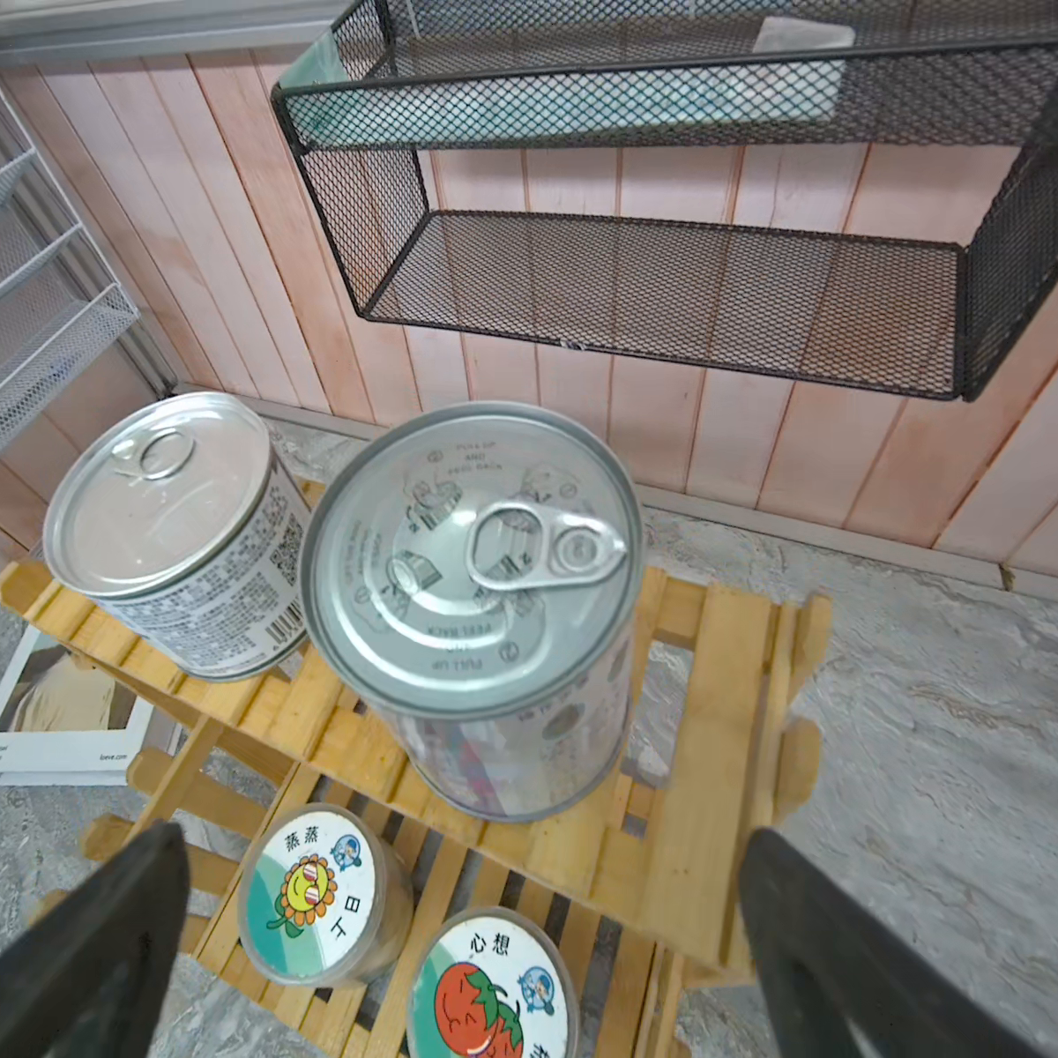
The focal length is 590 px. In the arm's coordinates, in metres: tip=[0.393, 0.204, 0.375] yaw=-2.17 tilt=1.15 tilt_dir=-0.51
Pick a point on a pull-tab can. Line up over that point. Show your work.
Pull-tab can: pixel (473, 538)
Going straight down, the gripper lands at: (564, 978)
Offset right in the picture ≈ 0.003 m
Offset up in the picture ≈ 0.056 m
Picture right, in the arm's axes = (cos(yaw), sin(yaw)) = (cos(-2.17), sin(-2.17)) = (-0.564, -0.826)
Picture up, in the arm's axes = (-sin(yaw), cos(yaw)) = (0.826, -0.564)
Move = offset right × picture right + offset up × picture up = 0.003 × (-0.564, -0.826) + 0.056 × (0.826, -0.564) = (0.045, -0.034) m
Target = tip + move = (0.393, 0.204) + (0.045, -0.034) = (0.438, 0.170) m
Length of the move = √(0.045² + (-0.034)²) = 0.056 m
Lined up before the move (within 0.02 m)? 0.056 ≥ 0.02, so no
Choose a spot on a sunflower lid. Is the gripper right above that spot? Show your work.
Sunflower lid: pixel (309, 894)
Going straight down, the gripper lands at: (564, 978)
Offset right in the picture ≈ -0.139 m
Offset up in the picture ≈ 0.036 m
Picture right, in the arm's axes = (cos(yaw), sin(yaw)) = (cos(-2.17), sin(-2.17)) = (-0.564, -0.826)
Picture up, in the arm's axes = (-sin(yaw), cos(yaw)) = (0.826, -0.564)
Move = offset right × picture right + offset up × picture up = -0.139 × (-0.564, -0.826) + 0.036 × (0.826, -0.564) = (0.108, 0.095) m
Target = tip + move = (0.393, 0.204) + (0.108, 0.095) = (0.501, 0.299) m
Length of the move = √(0.108² + 0.095²) = 0.144 m
Lined up (within 0.02 m)? 0.144 ≥ 0.02, so no
